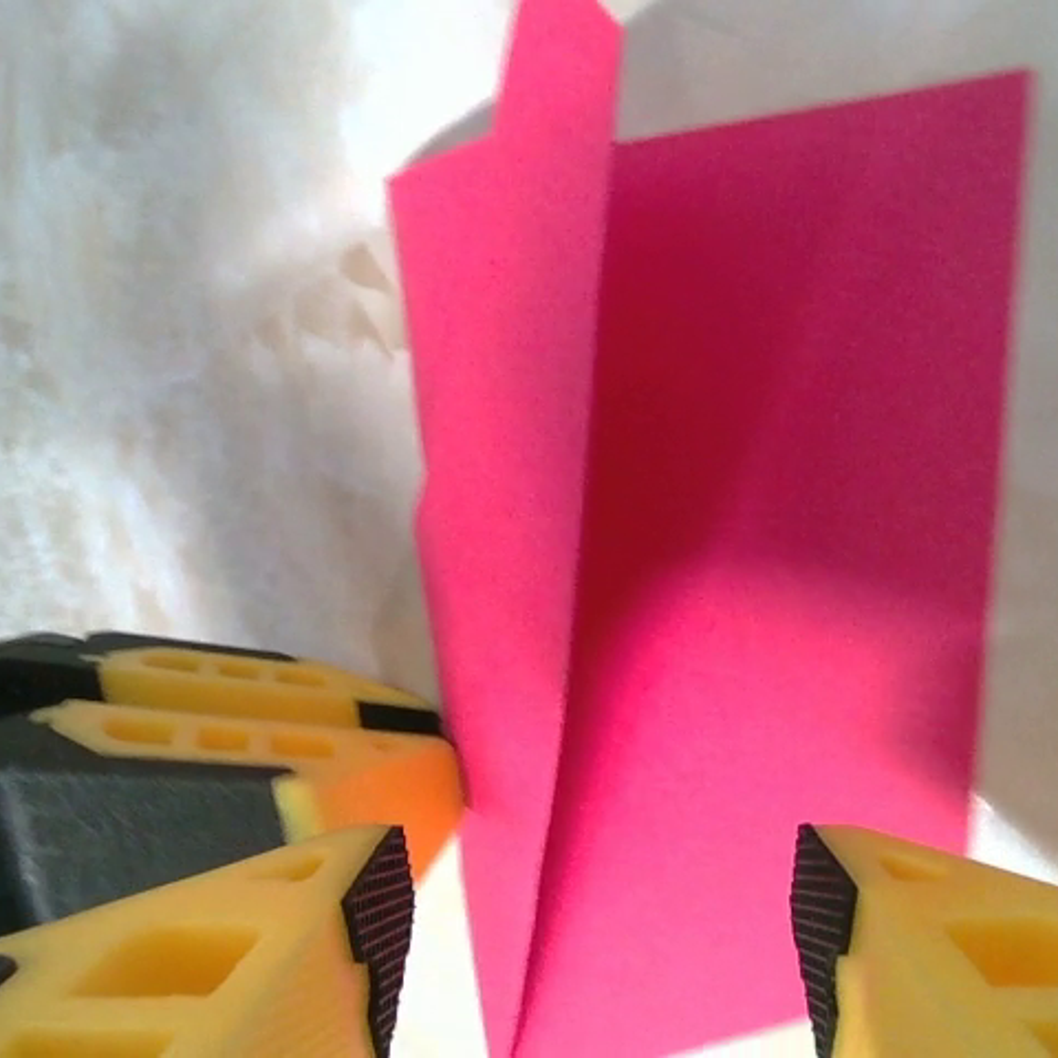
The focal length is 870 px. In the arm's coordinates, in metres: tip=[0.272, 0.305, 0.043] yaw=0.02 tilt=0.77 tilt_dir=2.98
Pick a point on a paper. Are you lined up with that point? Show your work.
Paper: at (708, 512)
Going straight down, the gripper lands at: (771, 744)
Error right in the picture ~ -0.011 m
Error up in the picture ~ 0.030 m
Picture right, in the arm's axes = (cos(yaw), sin(yaw)) = (cos(0.02), sin(0.02)) = (1.000, 0.020)
Picture up, in the arm's axes = (-sin(yaw), cos(yaw)) = (-0.020, 1.000)
Move = error right * picture right + error up * picture up = -0.011 * (1.000, 0.020) + 0.030 * (-0.020, 1.000) = (-0.012, 0.030) m
Target = tip + move = (0.272, 0.305) + (-0.012, 0.030) = (0.260, 0.335) m
Length of the move = sqrt((-0.012)**2 + 0.030**2) = 0.032 m
Lined up (within 0.02 m)? 0.032 >= 0.02, so no
